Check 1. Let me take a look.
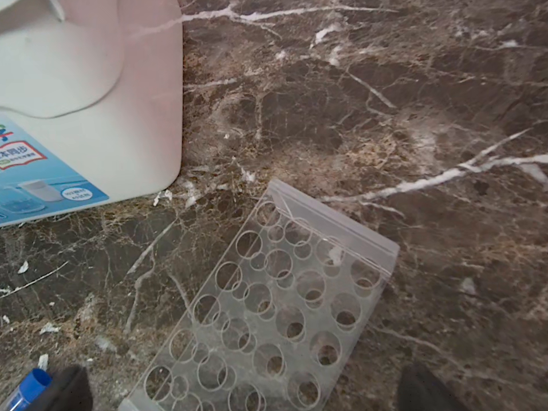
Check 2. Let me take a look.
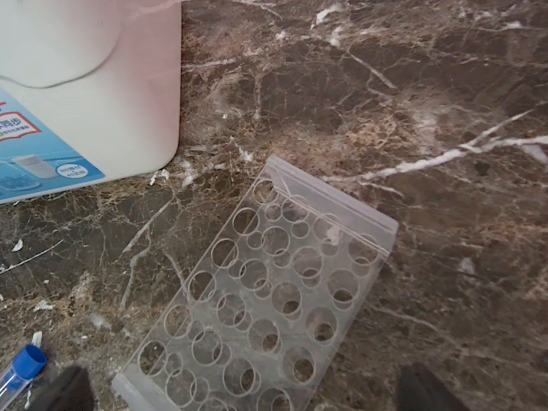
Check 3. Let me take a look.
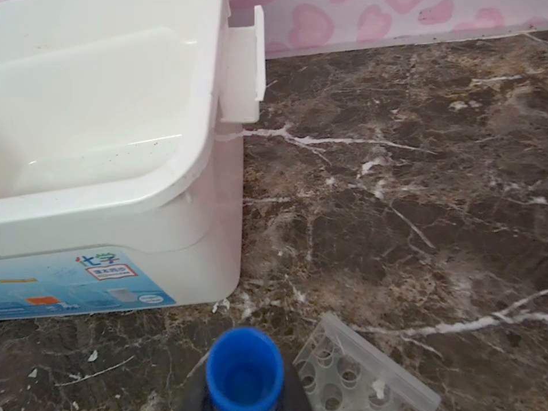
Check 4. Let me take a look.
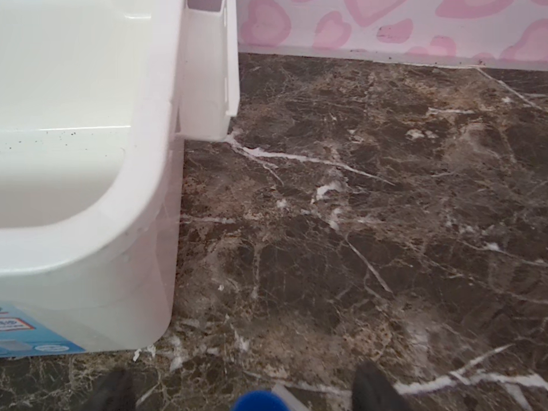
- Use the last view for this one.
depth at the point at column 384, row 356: 26.2 cm
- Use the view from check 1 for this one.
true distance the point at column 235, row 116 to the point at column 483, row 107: 16.6 cm
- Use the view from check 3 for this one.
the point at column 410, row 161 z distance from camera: 35.7 cm
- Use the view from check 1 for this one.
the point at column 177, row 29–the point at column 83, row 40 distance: 17.6 cm
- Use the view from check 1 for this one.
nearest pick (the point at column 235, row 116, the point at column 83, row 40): the point at column 83, row 40
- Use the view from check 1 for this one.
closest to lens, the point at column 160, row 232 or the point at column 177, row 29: the point at column 160, row 232
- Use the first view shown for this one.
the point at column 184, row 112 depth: 29.7 cm
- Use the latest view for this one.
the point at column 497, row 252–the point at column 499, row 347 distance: 6.7 cm
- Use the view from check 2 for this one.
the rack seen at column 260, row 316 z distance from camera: 21.1 cm
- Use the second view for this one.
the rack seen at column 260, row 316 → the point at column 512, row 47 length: 22.9 cm
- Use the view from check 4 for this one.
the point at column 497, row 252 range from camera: 30.6 cm
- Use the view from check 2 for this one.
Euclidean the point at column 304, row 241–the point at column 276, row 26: 17.7 cm
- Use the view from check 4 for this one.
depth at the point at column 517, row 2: 40.2 cm
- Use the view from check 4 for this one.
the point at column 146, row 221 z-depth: 11.0 cm
